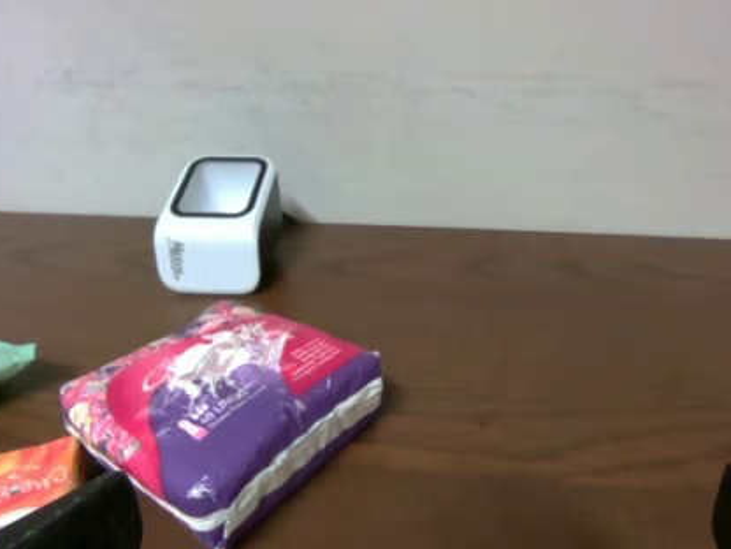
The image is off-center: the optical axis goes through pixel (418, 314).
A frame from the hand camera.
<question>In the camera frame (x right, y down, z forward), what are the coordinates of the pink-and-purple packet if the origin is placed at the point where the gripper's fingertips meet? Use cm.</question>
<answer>[-9.4, 1.2, 17.4]</answer>
